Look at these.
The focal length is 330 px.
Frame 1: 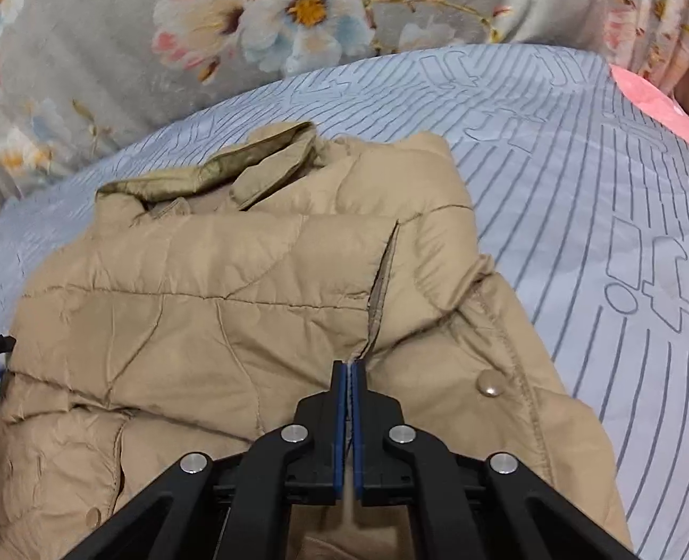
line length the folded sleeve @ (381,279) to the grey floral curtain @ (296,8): 501 millimetres
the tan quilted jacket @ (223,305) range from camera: 155 millimetres
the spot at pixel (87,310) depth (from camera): 164 millimetres
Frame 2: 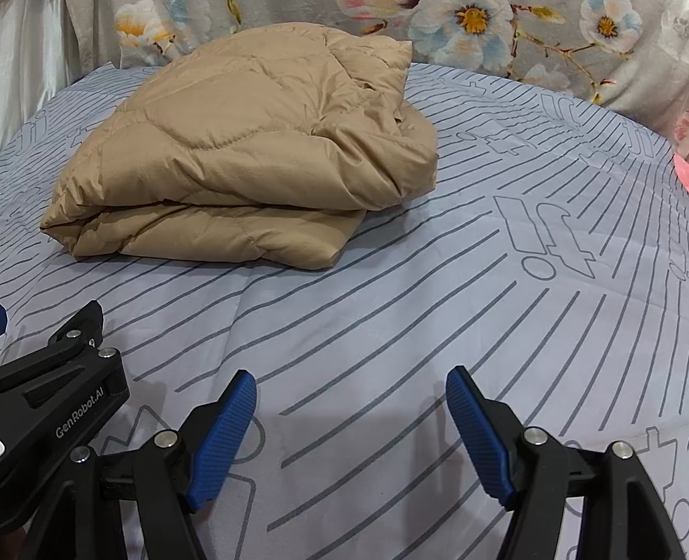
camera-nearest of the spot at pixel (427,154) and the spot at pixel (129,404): the spot at pixel (129,404)
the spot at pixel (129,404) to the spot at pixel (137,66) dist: 829 millimetres
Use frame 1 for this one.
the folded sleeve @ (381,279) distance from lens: 148 millimetres
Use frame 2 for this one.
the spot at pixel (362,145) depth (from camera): 161 millimetres
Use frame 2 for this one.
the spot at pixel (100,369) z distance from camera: 85 millimetres
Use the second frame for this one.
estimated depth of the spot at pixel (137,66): 551 millimetres
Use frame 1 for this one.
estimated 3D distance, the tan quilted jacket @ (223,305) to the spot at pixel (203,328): 15 millimetres
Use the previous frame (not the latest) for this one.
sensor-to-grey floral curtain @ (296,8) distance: 384 millimetres
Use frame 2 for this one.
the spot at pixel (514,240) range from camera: 215 millimetres
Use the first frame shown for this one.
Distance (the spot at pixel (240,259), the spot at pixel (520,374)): 142 millimetres
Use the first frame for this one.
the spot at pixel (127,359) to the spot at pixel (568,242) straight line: 280 millimetres
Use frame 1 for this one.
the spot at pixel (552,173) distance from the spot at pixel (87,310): 382 millimetres
